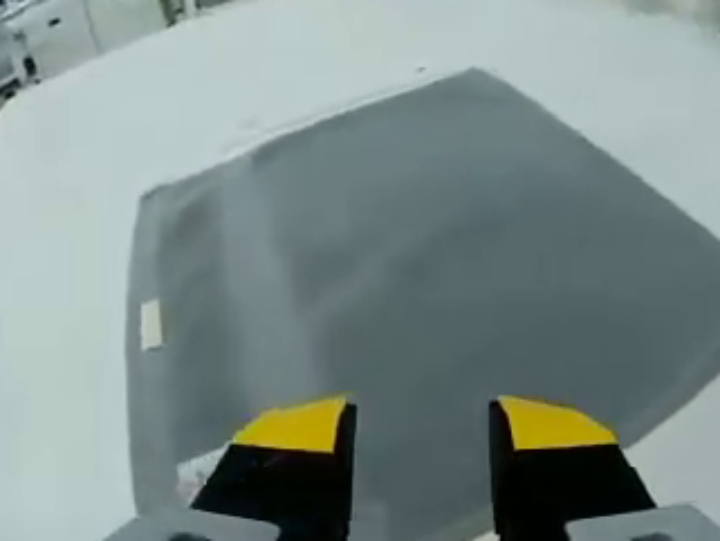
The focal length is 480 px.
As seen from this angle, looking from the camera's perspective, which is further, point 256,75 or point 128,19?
point 128,19

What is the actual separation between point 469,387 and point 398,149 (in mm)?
223

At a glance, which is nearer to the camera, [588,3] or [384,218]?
[384,218]

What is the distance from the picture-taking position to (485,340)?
0.811 feet

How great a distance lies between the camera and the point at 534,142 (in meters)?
0.36

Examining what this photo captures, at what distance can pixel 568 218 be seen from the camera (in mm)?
295

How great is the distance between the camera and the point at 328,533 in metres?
0.07

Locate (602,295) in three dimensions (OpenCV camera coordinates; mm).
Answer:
(137, 18, 249)

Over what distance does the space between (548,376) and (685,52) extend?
19.81 inches

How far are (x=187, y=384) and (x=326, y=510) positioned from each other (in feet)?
0.68

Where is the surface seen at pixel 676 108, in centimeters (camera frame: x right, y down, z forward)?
(30.4, -14.9, 36.6)

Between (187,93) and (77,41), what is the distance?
217.4 centimetres

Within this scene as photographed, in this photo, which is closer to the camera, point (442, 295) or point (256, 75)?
point (442, 295)

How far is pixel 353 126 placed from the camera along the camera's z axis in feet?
1.38

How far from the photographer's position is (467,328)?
0.25 metres

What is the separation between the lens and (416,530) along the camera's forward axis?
0.19 metres

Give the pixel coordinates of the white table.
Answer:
(10, 382)

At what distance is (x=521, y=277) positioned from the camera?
271mm
